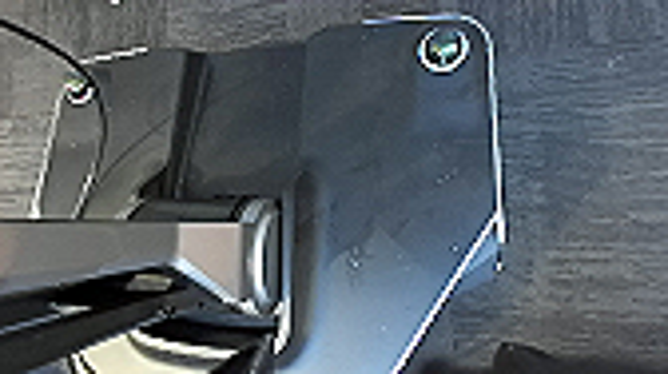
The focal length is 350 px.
**Question:** Which has the lower depth value, the spot at pixel (29, 133) or the spot at pixel (506, 149)?
**Answer:** the spot at pixel (506, 149)

**Question:** Which has the lower depth value, the spot at pixel (49, 21) or the spot at pixel (666, 224)?
**Answer:** the spot at pixel (666, 224)

**Question:** Which has the lower depth value, the spot at pixel (133, 340) or the spot at pixel (594, 320)?
**Answer:** the spot at pixel (133, 340)

**Question:** Based on this photo, what's the distance between the spot at pixel (49, 21) and the dark wood-grained floor at (586, 181) (millimeters)?
**Answer:** 1346 mm

**Question:** How far into the scene is the dark wood-grained floor at (586, 181), counting from the camera (millimeters)?
**Answer:** 598 mm

**Question:** How far back from the lens is the spot at pixel (578, 25) (millimeters)?
**Answer:** 622 mm

